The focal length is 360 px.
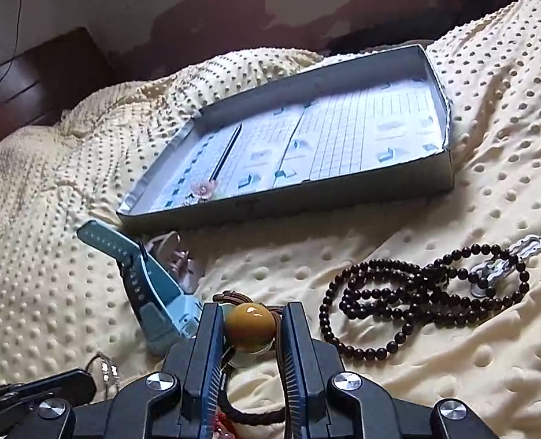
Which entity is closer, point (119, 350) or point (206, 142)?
point (119, 350)

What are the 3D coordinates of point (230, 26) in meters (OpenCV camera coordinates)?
(-0.144, -0.743, 1.221)

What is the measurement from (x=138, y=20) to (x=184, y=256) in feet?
4.831

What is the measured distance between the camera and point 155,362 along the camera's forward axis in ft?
0.695

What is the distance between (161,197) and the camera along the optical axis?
42.9 cm

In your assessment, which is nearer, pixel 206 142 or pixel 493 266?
pixel 493 266

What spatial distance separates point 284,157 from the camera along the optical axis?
366 millimetres

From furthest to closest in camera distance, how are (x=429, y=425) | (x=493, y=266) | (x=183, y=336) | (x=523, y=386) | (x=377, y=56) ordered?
(x=377, y=56)
(x=183, y=336)
(x=493, y=266)
(x=523, y=386)
(x=429, y=425)

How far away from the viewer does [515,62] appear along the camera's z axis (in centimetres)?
29.2

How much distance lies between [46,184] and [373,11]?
106.6cm

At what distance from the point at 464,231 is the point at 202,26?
4.497 ft

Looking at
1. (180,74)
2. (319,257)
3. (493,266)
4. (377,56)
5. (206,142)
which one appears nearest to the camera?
(493,266)

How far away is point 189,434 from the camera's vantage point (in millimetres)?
63

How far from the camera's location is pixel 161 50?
4.562 ft

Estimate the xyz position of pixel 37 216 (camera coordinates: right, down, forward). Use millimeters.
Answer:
(-341, -6, 443)

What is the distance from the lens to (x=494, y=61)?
309 millimetres

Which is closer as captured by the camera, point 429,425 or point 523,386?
point 429,425

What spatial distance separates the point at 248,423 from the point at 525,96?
337 millimetres

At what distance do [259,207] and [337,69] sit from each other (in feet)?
0.822

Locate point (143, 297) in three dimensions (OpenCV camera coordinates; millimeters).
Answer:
(-82, 51, 217)

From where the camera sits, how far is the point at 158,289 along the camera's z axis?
9.04 inches

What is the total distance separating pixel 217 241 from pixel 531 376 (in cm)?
25.6

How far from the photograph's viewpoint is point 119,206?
1.355 ft
